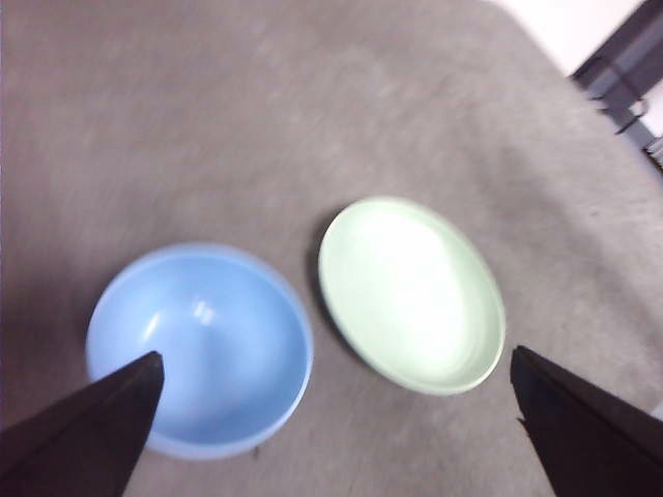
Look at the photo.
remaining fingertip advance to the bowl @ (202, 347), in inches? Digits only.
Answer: 7.4
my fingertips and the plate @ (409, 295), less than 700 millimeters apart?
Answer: Yes
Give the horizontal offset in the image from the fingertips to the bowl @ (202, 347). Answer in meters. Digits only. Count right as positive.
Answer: -0.099
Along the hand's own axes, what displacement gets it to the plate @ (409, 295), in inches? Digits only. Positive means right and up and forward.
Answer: 2.6, -5.2, 12.1
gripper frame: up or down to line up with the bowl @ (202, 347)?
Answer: down
